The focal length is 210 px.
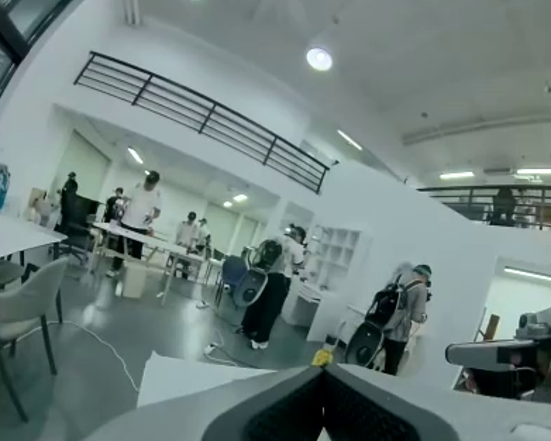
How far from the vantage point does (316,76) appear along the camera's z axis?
17.061 feet

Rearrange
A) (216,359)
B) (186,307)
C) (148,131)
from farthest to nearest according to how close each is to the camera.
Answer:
(148,131)
(186,307)
(216,359)

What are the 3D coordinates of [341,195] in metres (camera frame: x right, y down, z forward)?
(1.360, -0.558, 4.344)

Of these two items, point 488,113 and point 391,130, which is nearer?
point 488,113

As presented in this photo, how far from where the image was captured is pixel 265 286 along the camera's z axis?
2.42 metres

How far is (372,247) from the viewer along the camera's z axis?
3.11 m

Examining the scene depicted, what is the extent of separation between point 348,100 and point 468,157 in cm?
412.5

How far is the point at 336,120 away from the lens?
18.693 ft

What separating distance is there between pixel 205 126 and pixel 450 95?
19.163 ft

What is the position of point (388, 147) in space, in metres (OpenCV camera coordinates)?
(3.525, -2.516, 6.263)

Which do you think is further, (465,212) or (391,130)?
(391,130)

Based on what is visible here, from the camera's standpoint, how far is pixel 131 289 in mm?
2477

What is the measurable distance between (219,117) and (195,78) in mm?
1105

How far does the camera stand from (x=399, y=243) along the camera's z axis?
105.68 inches

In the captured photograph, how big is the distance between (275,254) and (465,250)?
2.24m

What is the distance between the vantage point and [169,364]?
0.51m

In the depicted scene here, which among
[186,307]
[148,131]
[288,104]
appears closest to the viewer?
[186,307]

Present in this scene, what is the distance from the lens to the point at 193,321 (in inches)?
97.19

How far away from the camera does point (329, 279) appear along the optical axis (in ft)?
11.76

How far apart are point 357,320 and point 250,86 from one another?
5537 mm

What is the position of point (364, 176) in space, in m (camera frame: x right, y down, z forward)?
(1.685, -0.897, 3.929)

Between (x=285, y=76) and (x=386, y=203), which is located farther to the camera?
(x=285, y=76)

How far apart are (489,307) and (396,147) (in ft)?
18.43
